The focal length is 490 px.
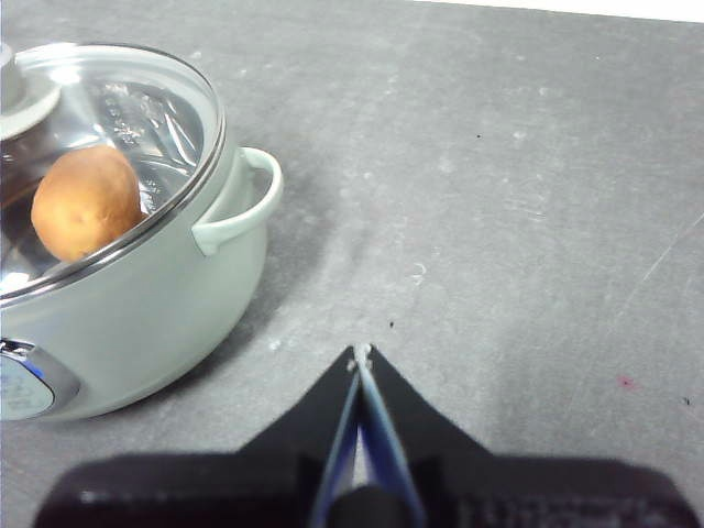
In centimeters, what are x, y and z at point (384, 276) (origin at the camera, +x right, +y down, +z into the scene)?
(1.9, 1.1, 39.3)

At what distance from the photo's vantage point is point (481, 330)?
0.357 meters

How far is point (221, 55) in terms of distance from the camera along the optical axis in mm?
624

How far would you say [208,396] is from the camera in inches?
13.23

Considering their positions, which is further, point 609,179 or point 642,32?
point 642,32

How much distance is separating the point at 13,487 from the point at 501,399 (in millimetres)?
309

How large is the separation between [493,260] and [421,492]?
0.346 metres

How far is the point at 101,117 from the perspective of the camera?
1.226 ft

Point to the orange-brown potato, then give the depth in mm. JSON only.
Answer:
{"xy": [87, 202], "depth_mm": 315}

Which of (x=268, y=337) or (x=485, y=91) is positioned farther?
(x=485, y=91)

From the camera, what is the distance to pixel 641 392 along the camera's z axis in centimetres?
32.2

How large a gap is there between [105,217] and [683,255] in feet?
1.383

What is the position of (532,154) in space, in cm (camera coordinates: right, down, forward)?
(16.4, -10.3, 47.5)

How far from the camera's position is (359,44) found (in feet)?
2.048

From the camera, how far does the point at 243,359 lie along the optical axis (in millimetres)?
353

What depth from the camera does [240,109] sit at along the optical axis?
21.61 inches

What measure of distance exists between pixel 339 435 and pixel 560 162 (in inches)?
17.31

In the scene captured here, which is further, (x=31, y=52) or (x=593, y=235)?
(x=593, y=235)
